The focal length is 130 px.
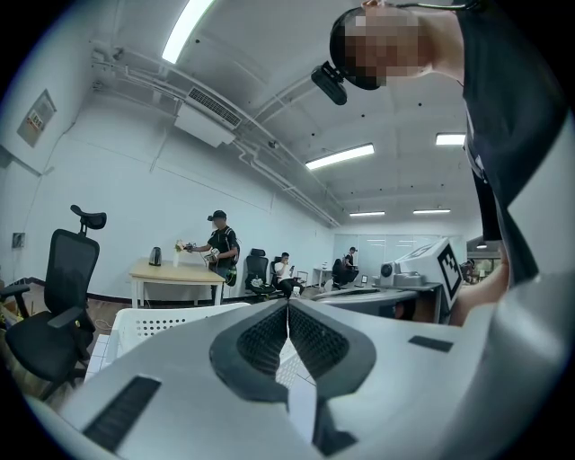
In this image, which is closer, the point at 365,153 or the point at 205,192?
the point at 365,153

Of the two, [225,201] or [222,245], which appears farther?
[225,201]

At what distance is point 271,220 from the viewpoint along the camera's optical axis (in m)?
3.519

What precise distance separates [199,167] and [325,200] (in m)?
4.324

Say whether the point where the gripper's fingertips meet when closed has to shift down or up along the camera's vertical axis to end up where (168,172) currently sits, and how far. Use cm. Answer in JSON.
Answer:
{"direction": "up", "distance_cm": 102.4}

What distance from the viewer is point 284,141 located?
2854 millimetres

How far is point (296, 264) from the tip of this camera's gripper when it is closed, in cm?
426.8

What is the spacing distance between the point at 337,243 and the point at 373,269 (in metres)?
1.832

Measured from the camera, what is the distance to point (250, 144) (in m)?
2.280

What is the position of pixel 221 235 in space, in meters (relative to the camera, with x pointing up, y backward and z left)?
(-0.073, -1.853, 0.950)

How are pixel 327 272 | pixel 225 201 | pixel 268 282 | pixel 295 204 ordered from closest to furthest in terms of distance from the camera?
pixel 225 201 < pixel 268 282 < pixel 295 204 < pixel 327 272

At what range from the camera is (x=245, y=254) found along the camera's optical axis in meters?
2.930

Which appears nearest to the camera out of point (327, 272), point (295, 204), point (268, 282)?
point (268, 282)

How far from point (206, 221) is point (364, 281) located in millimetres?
3398

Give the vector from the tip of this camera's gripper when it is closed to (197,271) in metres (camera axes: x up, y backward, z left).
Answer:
(-0.500, -1.488, 1.220)

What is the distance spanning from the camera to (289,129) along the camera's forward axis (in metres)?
2.503

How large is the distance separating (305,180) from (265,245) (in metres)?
2.422

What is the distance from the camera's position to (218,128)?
1724 mm

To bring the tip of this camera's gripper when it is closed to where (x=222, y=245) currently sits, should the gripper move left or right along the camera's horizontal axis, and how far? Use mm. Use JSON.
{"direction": "left", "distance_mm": 944}

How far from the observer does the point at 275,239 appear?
11.744 ft

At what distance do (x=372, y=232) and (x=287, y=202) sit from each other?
3.736 m

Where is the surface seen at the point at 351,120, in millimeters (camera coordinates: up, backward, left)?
(2137, -2062, -1251)

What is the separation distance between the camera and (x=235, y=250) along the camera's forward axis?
6.203 ft

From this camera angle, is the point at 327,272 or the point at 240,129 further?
the point at 327,272

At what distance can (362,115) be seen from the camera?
74.44 inches

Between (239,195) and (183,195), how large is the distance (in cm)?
114.0

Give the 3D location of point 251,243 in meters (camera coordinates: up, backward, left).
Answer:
(-0.281, -3.046, 0.826)
